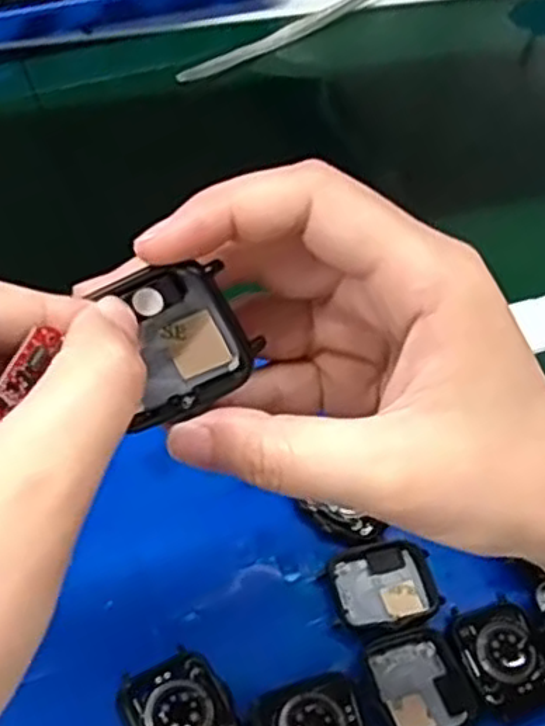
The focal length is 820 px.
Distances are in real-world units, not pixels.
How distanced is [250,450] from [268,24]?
2.223 feet

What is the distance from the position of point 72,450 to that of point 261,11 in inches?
27.84

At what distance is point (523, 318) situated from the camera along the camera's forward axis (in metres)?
0.563

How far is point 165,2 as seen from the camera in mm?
730

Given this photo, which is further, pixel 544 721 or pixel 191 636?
pixel 191 636

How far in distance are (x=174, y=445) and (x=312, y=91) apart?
3.488ft

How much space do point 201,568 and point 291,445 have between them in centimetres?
19.0

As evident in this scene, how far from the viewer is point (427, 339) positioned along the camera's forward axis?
0.195 meters

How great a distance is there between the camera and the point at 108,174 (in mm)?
1190

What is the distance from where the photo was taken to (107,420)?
0.538 feet

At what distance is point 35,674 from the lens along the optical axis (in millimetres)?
328

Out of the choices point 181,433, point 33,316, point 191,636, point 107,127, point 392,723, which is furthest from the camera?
point 107,127

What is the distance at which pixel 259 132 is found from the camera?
1.209 meters

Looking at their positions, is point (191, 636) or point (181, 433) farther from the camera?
point (191, 636)

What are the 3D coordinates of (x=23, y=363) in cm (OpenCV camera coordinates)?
(-5.3, 0.0, 17.8)

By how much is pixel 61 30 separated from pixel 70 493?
641mm

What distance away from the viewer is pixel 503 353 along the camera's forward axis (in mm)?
201

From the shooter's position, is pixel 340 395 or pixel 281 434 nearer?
pixel 281 434

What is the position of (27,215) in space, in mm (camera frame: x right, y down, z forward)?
(-367, -221, 1252)

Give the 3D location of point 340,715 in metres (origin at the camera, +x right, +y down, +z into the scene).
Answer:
(0.026, 0.132, 0.307)

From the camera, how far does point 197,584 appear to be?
0.366 meters

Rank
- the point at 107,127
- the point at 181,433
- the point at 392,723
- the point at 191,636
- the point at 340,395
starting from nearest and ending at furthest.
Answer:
the point at 181,433 < the point at 340,395 < the point at 392,723 < the point at 191,636 < the point at 107,127
